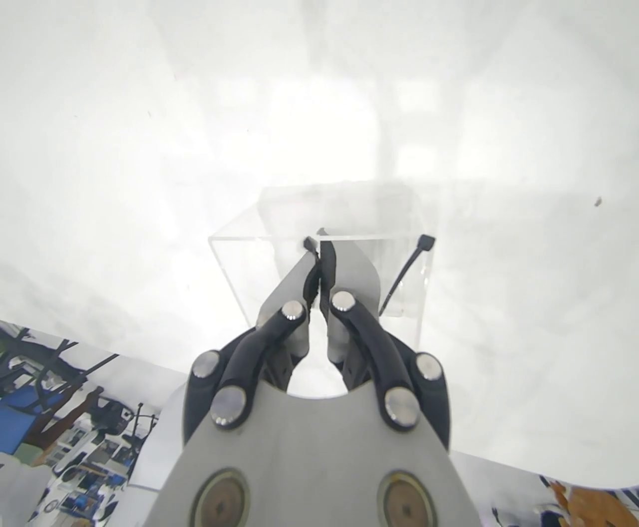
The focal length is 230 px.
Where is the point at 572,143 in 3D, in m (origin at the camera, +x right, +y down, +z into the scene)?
(0.091, -0.039, 0.085)

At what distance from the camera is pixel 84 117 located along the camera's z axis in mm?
122

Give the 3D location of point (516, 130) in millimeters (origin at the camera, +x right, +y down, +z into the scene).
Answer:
(71, -45, 86)

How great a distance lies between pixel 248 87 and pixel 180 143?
0.05 m

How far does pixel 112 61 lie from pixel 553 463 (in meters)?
0.45

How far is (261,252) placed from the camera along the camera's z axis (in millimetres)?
153

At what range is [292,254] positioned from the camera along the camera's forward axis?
0.486 feet

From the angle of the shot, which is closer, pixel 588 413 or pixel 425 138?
pixel 425 138

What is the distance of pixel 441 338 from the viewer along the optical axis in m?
0.16

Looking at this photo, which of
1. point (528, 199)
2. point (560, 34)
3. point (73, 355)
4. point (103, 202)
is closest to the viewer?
point (560, 34)

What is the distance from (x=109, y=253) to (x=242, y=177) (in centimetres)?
16.6

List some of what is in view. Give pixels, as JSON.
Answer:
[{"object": "zip tie", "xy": [402, 276]}, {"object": "clear box", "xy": [234, 280]}]

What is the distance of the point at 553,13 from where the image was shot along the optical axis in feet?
0.22

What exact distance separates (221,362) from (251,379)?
15 mm

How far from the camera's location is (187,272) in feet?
0.61

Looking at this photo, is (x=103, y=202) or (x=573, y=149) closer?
(x=573, y=149)

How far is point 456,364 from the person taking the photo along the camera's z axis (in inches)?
6.66

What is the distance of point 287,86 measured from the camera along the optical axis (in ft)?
0.31
